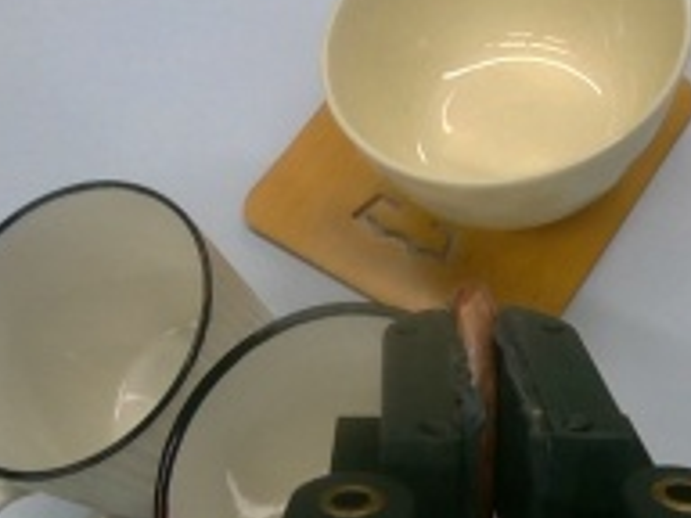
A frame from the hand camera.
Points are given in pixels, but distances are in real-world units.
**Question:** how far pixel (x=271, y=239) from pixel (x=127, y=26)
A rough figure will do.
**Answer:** I'd say 16 cm.

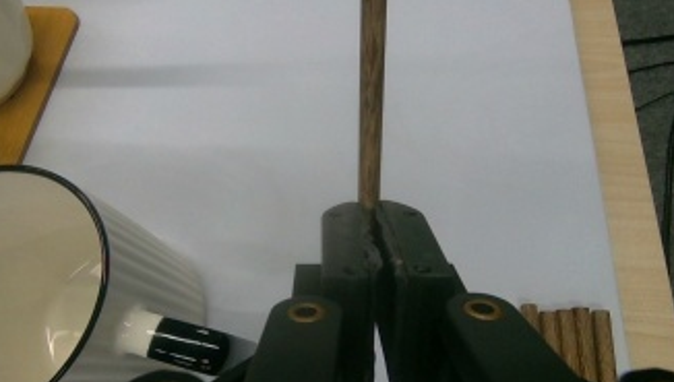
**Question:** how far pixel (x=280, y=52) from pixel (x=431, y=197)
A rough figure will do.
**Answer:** I'd say 13 cm.

